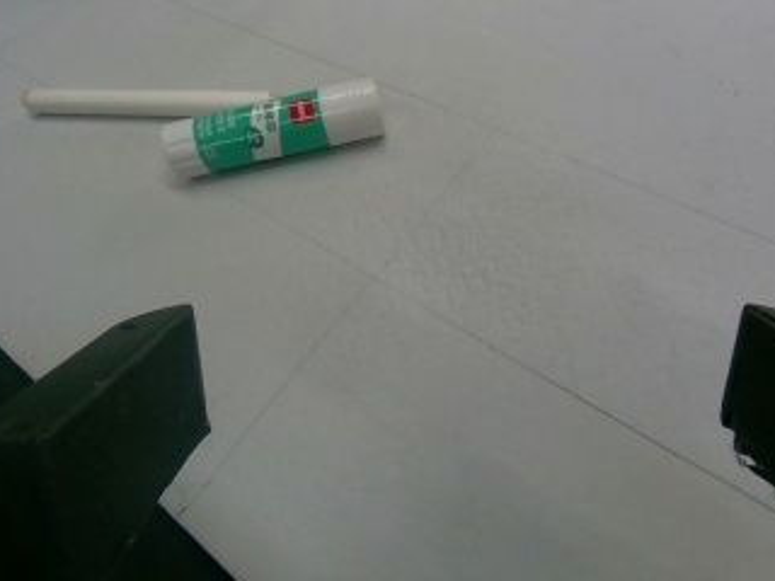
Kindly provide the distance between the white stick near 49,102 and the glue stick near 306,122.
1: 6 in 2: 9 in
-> 1
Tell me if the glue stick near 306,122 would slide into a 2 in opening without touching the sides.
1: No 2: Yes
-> 2
